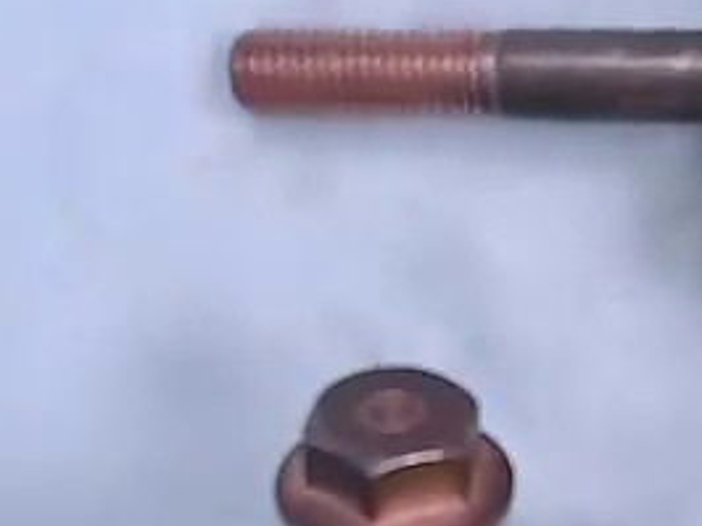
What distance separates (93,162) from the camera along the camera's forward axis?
0.499 feet

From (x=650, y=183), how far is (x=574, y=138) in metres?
0.011

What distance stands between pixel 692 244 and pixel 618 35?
0.028 m

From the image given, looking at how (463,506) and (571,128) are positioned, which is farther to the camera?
(571,128)

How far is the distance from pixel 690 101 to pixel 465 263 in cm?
3.4

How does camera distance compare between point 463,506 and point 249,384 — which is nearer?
point 463,506

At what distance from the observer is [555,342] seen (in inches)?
5.73

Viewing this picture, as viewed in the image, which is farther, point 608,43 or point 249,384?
point 249,384

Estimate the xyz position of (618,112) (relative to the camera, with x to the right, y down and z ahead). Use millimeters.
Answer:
(29, -16, 130)

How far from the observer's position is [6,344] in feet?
0.522

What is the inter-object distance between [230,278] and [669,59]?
6.0 cm

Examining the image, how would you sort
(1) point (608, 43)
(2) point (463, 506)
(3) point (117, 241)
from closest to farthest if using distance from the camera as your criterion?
(2) point (463, 506) → (1) point (608, 43) → (3) point (117, 241)

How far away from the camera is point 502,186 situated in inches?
5.63

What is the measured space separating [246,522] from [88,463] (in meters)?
0.022

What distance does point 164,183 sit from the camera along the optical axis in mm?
151

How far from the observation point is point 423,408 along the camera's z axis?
107 mm

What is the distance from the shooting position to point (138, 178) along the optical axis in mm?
151

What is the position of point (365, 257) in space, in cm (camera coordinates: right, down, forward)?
(0.2, -0.1, 14.8)

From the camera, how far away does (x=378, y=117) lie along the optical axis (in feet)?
0.473

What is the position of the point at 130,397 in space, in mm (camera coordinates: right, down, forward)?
(-29, 18, 157)

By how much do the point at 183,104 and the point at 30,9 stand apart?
0.021m

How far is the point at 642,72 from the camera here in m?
0.127

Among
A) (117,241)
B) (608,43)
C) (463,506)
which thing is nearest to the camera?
(463,506)
